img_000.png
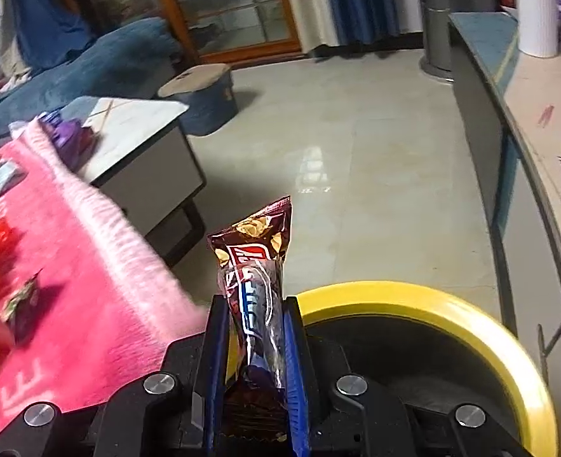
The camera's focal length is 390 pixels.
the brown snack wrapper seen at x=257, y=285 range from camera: 11.9 centimeters
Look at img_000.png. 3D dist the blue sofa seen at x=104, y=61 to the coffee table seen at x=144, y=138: 116.2 centimeters
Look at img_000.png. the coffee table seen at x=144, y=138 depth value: 86.1 centimeters
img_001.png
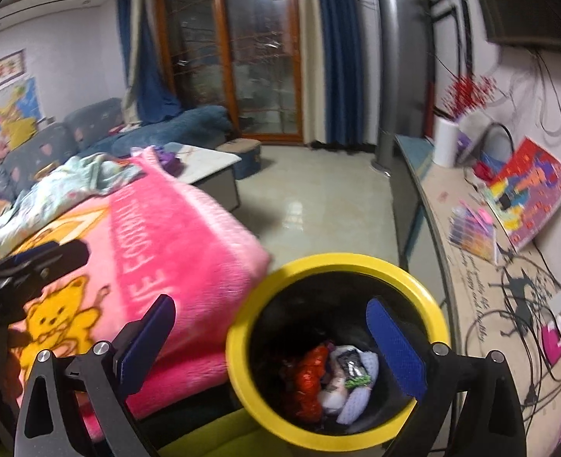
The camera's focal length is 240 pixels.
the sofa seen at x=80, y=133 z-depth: 184.4 centimeters
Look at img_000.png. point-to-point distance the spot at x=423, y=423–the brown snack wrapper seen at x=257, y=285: 6.4 centimeters
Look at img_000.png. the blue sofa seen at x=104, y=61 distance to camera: 167.8 centimeters
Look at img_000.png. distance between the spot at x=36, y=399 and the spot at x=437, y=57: 182.6 centimeters
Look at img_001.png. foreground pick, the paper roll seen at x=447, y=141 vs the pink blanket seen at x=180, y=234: the pink blanket
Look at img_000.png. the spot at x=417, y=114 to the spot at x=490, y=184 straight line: 77.1 centimeters
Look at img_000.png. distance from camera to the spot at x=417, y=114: 142.5 centimeters
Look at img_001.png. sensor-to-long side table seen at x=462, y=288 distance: 35.1 centimeters
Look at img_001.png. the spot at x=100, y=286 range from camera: 25.4 centimeters
